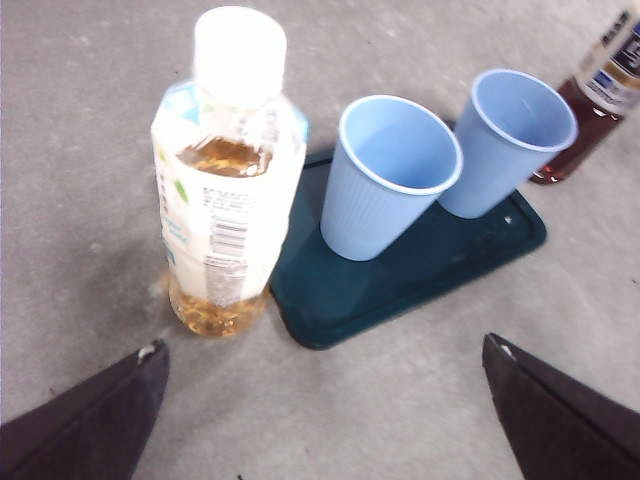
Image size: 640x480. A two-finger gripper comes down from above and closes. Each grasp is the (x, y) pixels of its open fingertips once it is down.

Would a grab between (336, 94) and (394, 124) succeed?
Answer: No

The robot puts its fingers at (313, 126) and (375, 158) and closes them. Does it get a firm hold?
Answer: Yes

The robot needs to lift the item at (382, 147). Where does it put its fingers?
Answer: [[325, 192], [452, 203]]

